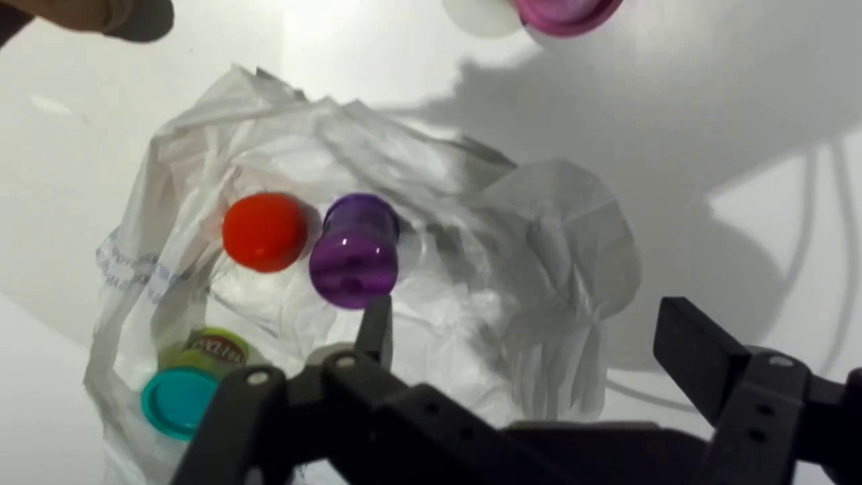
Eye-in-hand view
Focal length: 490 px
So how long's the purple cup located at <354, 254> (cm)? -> 6.4 centimetres.
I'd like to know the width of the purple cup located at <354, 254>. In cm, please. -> 4.2 centimetres.
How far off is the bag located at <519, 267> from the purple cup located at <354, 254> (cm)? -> 9.9 centimetres.
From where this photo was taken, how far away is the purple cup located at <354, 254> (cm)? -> 24.6 centimetres.
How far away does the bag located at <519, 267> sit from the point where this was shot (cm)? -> 28.7 centimetres.
